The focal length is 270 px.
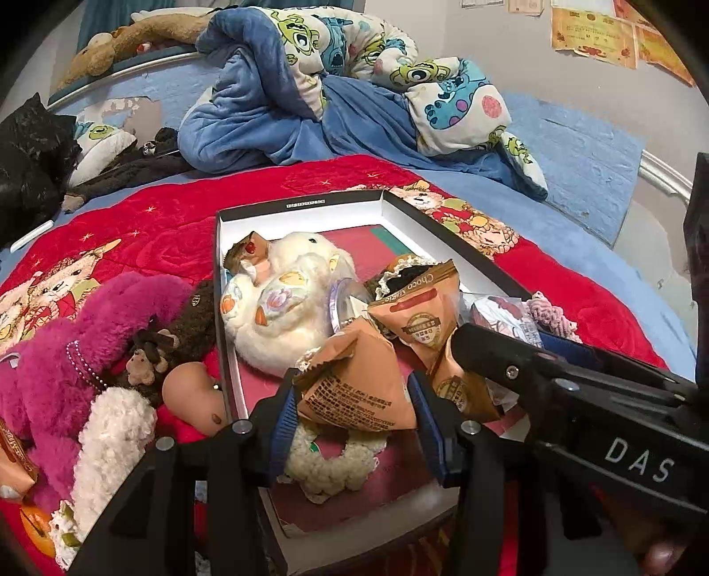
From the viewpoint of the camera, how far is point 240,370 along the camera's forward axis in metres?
0.148

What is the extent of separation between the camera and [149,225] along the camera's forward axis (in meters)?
0.319

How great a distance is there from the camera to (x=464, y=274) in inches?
9.40

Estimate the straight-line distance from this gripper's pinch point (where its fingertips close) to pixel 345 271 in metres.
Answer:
0.061

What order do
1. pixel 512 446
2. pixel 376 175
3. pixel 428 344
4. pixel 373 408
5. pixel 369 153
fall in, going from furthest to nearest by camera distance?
pixel 369 153, pixel 376 175, pixel 428 344, pixel 373 408, pixel 512 446

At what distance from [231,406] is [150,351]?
6.6cm

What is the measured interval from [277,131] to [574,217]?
3.241ft

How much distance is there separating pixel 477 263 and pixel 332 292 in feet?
0.492

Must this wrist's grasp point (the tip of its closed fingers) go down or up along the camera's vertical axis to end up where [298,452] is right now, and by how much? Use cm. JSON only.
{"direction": "down", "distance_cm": 2.8}

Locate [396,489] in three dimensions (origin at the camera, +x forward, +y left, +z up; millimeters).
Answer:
(105, -20, -87)

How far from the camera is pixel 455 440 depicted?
7.0 cm

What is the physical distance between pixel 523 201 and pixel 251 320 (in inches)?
30.16

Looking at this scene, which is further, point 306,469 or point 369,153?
point 369,153

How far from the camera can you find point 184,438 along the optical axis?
0.115 metres

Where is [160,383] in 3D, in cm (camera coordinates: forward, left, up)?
(11.9, 10.9, -4.5)

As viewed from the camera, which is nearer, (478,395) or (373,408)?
(373,408)

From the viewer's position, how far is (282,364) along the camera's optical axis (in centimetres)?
12.6

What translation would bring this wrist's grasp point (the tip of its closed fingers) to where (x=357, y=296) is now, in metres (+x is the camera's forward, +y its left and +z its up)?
(0.025, -0.002, 0.039)

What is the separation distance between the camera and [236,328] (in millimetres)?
126

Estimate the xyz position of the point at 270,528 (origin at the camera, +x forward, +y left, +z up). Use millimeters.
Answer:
(69, 30, -81)

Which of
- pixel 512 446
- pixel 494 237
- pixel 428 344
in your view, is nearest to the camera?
pixel 512 446

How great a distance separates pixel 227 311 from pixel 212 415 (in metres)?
0.055

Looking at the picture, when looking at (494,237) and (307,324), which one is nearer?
(307,324)

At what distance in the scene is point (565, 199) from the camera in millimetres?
691

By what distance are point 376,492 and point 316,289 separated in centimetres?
10.1

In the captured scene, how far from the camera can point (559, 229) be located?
0.472 m

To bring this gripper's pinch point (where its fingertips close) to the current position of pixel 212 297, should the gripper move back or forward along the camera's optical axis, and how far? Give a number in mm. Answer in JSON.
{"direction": "forward", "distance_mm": 43}
